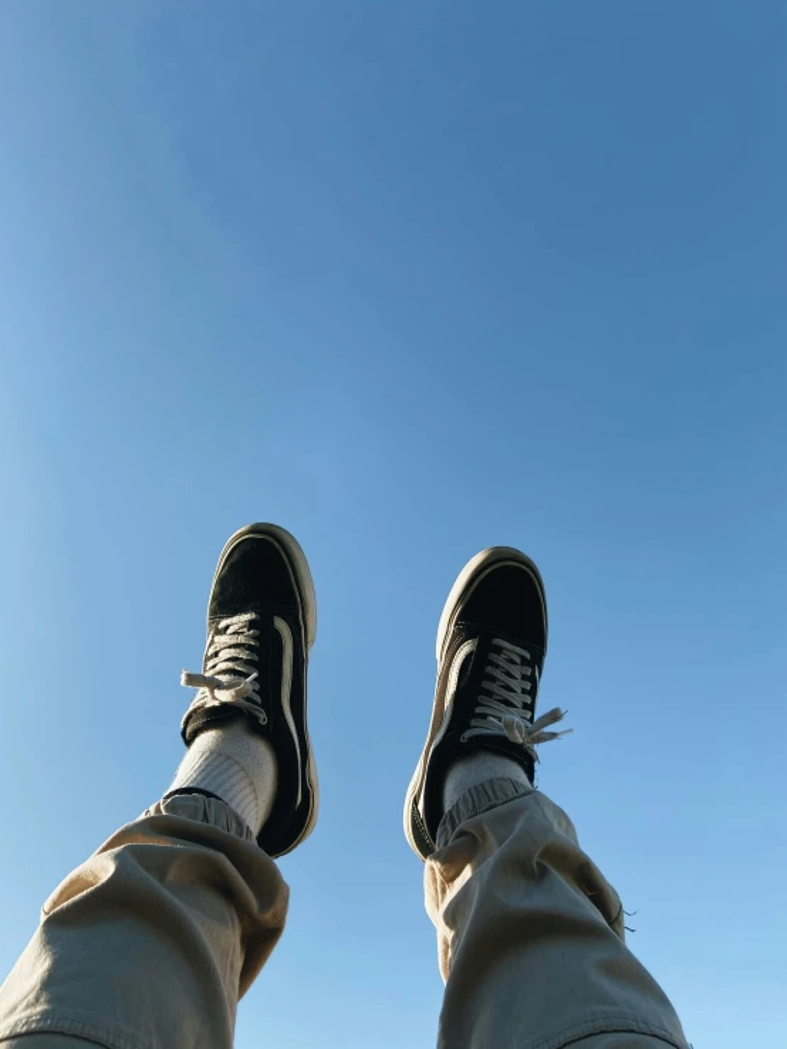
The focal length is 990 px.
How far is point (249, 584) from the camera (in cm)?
91.5
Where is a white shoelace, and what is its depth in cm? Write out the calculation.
Location: (512, 700)
Opposite edges: (495, 638), (536, 760)
Apparent span = sqrt((536 - 495)^2 + (760 - 638)^2) = 129 px
Real span ≈ 11.0 cm
Distance = focal length * real span / apparent span = 990 * 11.0 / 129 = 84.4 cm
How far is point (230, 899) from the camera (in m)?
0.516
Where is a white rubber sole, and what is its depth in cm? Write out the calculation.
Location: (307, 626)
Opposite edges: (276, 527), (307, 836)
Apparent span = sqrt((307 - 276)^2 + (836 - 527)^2) = 311 px
Real span ≈ 29.0 cm
Distance = focal length * real span / apparent span = 990 * 29.0 / 311 = 92.3 cm
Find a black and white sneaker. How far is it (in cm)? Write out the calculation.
Location: (262, 666)
Opposite edges: (250, 527), (281, 853)
Apparent span = sqrt((281 - 250)^2 + (853 - 527)^2) = 327 px
Real span ≈ 28.3 cm
Distance = focal length * real span / apparent span = 990 * 28.3 / 327 = 85.7 cm
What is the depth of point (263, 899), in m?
0.531
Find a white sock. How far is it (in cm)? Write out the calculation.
Location: (232, 770)
Opposite edges: (196, 738), (272, 805)
Apparent span = sqrt((272 - 196)^2 + (805 - 738)^2) = 101 px
Real span ≈ 7.0 cm
Distance = focal length * real span / apparent span = 990 * 7.0 / 101 = 68.6 cm
